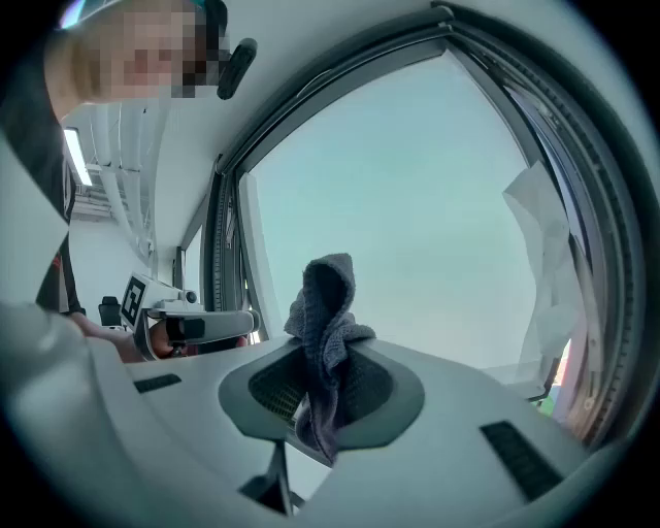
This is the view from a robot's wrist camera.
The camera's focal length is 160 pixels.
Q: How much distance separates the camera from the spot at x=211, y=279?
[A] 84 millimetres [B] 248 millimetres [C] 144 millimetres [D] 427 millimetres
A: D
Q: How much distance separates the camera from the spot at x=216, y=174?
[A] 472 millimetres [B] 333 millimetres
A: A
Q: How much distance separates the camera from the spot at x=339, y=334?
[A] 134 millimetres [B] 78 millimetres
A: B
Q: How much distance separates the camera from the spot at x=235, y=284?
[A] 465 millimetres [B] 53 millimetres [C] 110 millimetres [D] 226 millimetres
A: A
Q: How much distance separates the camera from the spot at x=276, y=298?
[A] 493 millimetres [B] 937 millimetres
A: A
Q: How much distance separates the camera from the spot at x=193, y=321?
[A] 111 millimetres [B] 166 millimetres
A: A
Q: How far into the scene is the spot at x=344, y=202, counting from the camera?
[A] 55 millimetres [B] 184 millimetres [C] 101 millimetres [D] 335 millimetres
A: D
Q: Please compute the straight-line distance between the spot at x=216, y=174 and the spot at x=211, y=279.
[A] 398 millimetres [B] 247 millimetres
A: A
